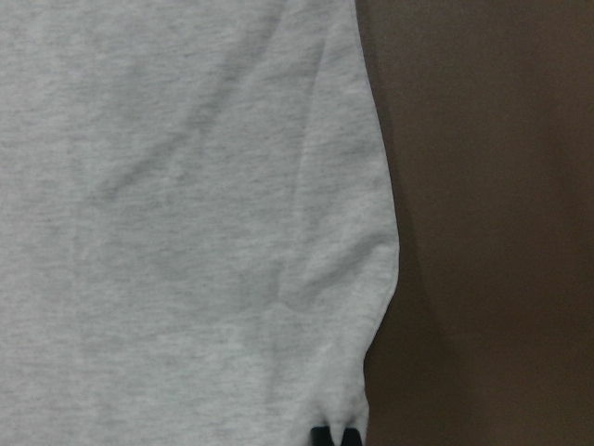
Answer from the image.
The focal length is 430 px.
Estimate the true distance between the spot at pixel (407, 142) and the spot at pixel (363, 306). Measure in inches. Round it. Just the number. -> 3
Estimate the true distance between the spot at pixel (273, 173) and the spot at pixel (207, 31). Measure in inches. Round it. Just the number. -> 3
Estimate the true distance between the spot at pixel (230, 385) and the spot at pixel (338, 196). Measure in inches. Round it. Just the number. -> 4
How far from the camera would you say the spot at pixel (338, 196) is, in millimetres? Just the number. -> 187
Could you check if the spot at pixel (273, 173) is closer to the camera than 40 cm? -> yes
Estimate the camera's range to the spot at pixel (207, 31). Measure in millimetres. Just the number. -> 199
